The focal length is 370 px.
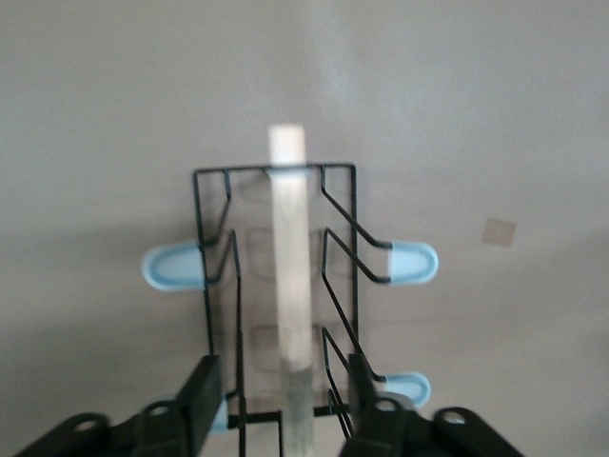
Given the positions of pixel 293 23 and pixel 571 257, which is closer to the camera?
pixel 293 23

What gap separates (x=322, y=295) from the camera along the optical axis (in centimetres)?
33.3

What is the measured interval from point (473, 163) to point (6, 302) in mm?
417

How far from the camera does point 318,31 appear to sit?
29.6cm

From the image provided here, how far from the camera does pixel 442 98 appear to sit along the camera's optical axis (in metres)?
0.317

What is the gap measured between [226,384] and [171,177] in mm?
191

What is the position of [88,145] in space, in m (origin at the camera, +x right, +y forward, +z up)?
(-0.174, 0.290, 0.069)

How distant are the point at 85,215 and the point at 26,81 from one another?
0.354ft

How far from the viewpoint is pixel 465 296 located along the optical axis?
1.150 ft

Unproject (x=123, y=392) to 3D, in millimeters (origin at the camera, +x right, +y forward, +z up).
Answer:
(-165, 327, -143)

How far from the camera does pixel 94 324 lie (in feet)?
1.031

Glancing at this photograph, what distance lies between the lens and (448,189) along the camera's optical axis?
1.085 feet

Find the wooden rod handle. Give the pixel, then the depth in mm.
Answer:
[290, 268], 194 mm

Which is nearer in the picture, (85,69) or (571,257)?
(85,69)

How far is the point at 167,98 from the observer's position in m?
0.291

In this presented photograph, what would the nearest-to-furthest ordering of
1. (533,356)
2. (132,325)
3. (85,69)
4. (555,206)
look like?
(85,69) → (132,325) → (555,206) → (533,356)

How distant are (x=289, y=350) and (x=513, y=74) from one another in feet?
0.992

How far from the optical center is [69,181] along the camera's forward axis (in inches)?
11.54
